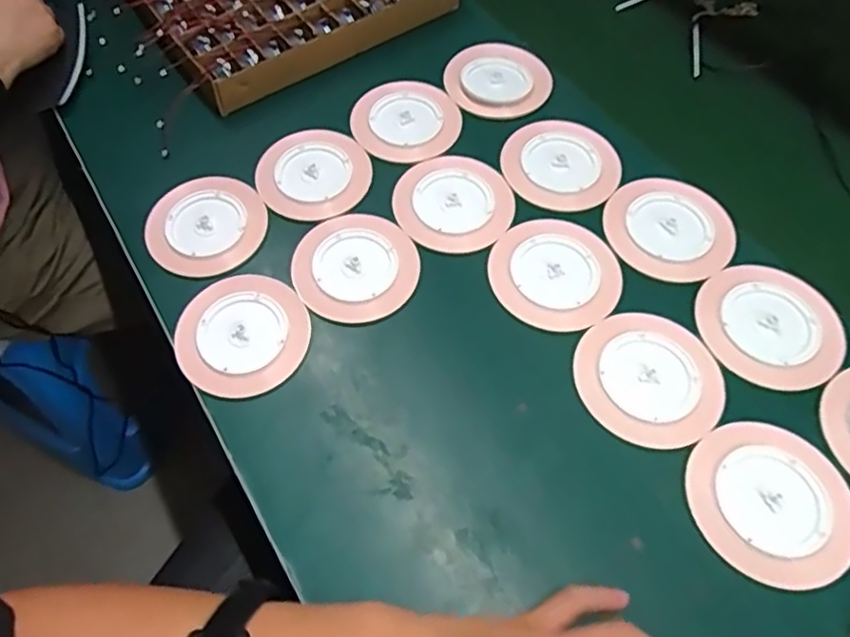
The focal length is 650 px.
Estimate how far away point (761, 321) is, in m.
0.478
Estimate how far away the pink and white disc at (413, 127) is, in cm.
61.2
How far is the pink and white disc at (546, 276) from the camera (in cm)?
51.8
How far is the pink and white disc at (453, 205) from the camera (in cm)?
55.6
